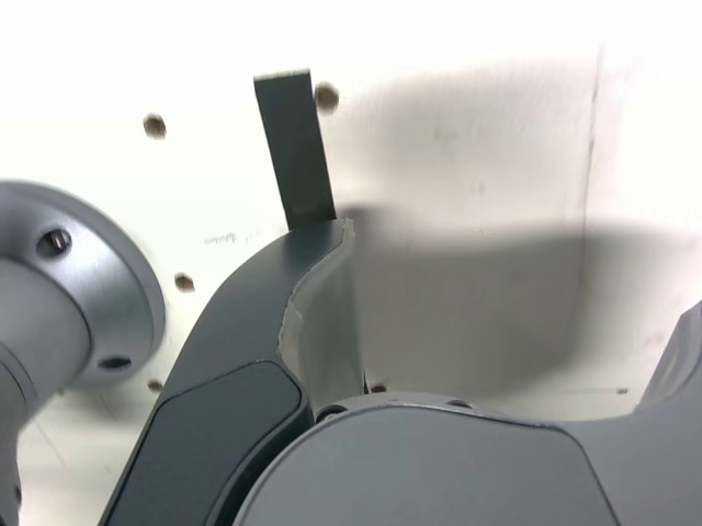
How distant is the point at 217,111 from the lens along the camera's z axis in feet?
0.494

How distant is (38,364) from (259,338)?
122 millimetres

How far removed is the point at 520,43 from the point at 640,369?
0.489ft

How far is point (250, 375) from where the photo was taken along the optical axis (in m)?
0.075

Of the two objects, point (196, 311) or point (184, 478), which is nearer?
point (184, 478)

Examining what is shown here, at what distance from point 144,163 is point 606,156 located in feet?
0.549

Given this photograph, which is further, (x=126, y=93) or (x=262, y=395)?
(x=126, y=93)

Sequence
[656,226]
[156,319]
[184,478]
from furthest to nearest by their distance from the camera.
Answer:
[156,319] > [656,226] > [184,478]

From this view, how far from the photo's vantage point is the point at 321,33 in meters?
0.136

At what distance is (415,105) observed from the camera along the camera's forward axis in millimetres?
144

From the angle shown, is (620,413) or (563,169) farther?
(620,413)

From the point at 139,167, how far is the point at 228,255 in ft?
0.157

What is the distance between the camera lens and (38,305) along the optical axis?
15.9 cm

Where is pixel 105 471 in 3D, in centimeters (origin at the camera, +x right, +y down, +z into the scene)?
(-15.0, 12.9, 26.3)

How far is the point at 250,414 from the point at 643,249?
0.160 metres

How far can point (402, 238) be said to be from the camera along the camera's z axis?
168 mm

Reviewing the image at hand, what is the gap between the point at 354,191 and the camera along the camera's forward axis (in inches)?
6.31

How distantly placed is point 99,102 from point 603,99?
0.173 m

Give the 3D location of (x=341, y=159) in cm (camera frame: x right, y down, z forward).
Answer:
(-0.2, -3.8, 15.5)

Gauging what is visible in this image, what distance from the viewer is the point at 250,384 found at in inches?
2.87

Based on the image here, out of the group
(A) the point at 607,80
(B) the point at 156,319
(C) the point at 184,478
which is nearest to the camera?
(C) the point at 184,478

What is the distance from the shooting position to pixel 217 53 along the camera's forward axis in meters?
0.141

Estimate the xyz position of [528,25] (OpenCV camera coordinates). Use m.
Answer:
(0.055, -0.073, 0.129)
